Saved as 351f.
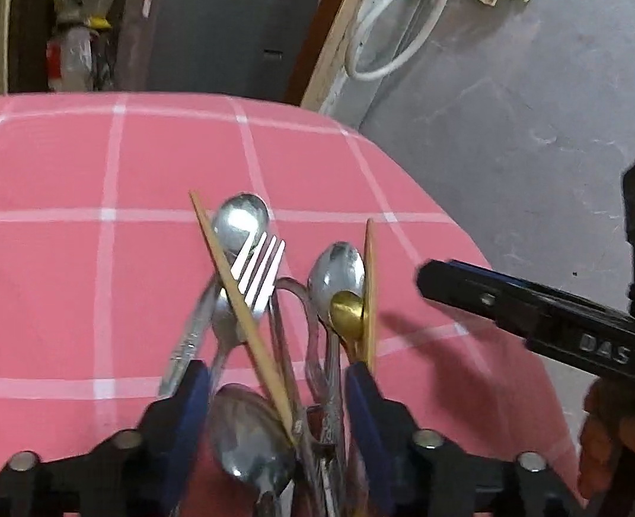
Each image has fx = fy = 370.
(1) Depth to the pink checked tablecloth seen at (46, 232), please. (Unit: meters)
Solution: I'd say 0.162 m.
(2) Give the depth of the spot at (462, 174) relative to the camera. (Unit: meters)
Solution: About 0.674 m.
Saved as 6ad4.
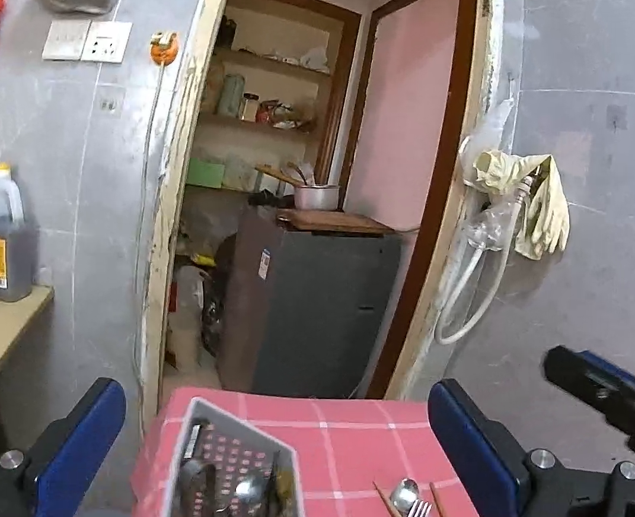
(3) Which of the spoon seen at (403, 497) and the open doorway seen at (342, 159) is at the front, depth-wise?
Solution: The spoon, by the look of it.
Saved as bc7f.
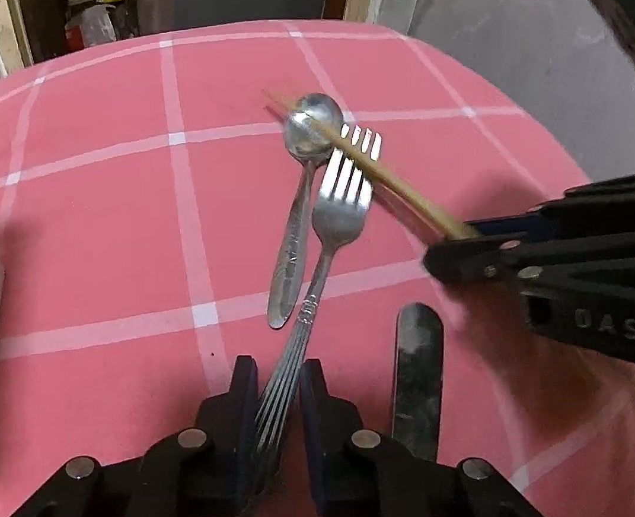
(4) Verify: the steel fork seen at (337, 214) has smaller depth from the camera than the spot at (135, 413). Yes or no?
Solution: No.
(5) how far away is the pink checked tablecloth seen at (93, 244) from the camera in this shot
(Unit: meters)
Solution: That's 0.139 m.
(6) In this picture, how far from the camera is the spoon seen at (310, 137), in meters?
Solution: Roughly 0.179 m from the viewpoint.
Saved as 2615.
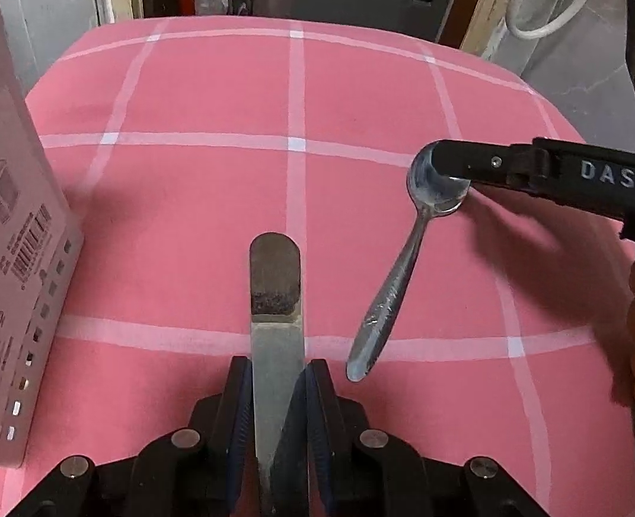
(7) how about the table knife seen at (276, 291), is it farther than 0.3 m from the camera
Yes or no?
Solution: No.
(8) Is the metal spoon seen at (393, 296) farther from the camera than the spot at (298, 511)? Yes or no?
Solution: Yes.
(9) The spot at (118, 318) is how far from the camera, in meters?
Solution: Maybe 0.124 m.
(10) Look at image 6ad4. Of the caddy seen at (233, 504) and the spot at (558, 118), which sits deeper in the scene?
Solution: Looks like the spot at (558, 118).
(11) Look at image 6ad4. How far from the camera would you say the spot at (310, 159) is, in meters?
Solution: Its depth is about 2.099 m.
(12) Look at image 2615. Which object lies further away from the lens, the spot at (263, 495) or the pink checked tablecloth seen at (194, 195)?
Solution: The pink checked tablecloth seen at (194, 195) is more distant.
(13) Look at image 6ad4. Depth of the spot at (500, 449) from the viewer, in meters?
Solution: The spot at (500, 449) sits about 0.076 m away.
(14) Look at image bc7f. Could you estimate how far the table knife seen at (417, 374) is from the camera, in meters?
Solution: That's 0.124 m.
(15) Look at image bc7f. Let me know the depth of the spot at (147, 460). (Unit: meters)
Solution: Somewhere near 0.063 m.
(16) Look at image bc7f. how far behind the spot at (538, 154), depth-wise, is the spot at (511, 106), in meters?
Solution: That's about 0.040 m.
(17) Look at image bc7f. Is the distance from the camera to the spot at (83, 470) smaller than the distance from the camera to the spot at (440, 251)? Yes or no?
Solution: Yes.
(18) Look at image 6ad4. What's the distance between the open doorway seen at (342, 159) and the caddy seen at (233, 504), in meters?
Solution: 1.932 m or so.
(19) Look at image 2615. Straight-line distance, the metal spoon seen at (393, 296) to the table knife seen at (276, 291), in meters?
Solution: Best guess: 0.051 m.
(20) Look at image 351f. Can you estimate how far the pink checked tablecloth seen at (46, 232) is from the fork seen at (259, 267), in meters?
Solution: The distance is about 0.126 m.
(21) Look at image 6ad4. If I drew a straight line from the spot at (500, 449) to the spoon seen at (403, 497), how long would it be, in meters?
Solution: Looks like 0.348 m.
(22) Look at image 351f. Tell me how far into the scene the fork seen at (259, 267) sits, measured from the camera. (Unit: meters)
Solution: That's 0.200 m.
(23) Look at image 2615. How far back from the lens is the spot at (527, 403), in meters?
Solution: 0.132 m, roughly.
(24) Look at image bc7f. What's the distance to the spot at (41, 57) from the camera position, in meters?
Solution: 0.510 m from the camera.
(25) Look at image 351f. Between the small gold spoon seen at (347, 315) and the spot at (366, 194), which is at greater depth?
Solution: That's the spot at (366, 194).
